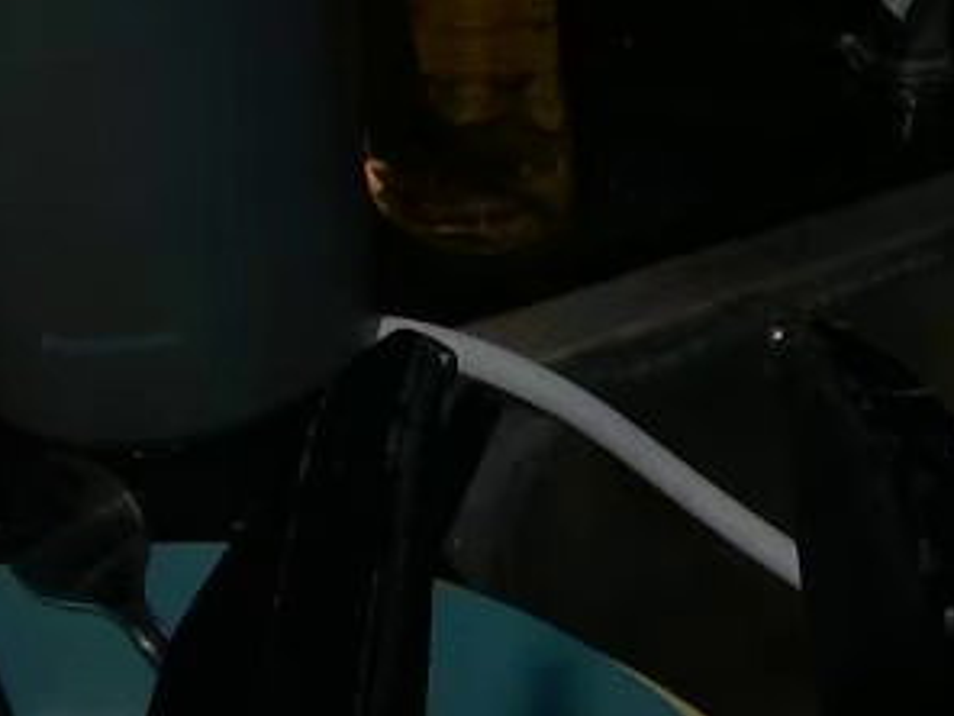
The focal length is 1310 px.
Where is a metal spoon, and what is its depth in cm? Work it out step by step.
Pixel: (88, 566)
Opposite edges: (76, 606), (138, 501)
Size in the image = √((138 - 76)² + (606 - 501)²) = 122 px
Real size ≈ 2.2 cm
Distance = focal length · real size / size in the image = 1310 · 2.2 / 122 = 23.6 cm
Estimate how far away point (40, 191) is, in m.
0.293
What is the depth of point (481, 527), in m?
0.350
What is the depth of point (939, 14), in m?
0.498
